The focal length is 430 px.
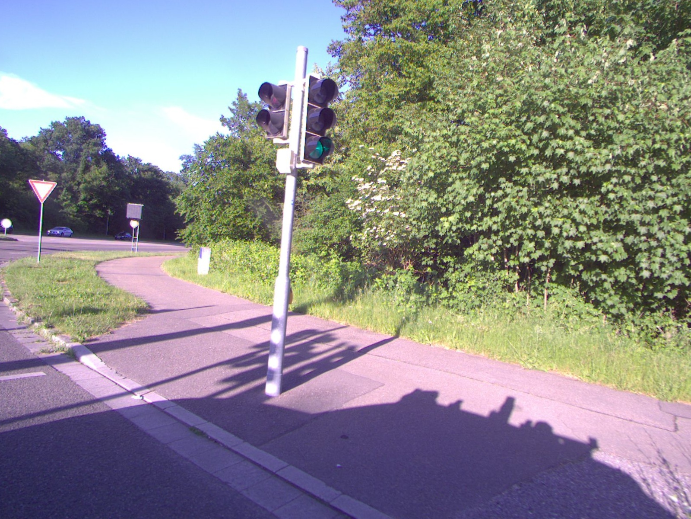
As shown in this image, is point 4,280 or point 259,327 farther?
point 4,280

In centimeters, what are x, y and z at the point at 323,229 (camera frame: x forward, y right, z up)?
(1455, -72, 97)

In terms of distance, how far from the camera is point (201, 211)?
24.0m

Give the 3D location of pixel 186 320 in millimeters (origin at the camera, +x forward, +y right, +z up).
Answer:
(8059, -2948, -1092)

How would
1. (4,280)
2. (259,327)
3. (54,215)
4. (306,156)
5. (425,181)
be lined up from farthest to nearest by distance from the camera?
(54,215), (4,280), (425,181), (259,327), (306,156)

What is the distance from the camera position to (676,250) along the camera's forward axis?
6.41 m

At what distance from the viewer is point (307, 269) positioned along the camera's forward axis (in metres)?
13.2

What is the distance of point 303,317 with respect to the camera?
29.9ft

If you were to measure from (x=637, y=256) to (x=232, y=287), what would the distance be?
32.2 ft

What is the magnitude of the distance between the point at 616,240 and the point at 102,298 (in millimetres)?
9945

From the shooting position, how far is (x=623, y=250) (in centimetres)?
706

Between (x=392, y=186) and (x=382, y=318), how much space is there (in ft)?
18.9

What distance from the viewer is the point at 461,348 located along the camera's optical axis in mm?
7169

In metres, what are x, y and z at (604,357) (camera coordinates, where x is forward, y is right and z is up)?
(6.22, 3.91, -1.41)

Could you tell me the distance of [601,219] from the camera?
6.99 meters

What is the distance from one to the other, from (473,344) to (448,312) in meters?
1.65

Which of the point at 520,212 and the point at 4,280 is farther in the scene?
the point at 4,280

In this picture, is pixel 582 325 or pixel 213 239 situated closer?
pixel 582 325

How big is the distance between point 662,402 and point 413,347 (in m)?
3.47

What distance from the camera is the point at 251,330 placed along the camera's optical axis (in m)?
7.60

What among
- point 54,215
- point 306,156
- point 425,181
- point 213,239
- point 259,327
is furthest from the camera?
point 54,215

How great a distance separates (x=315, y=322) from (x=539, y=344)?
13.9 ft

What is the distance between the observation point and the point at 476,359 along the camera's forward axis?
260 inches
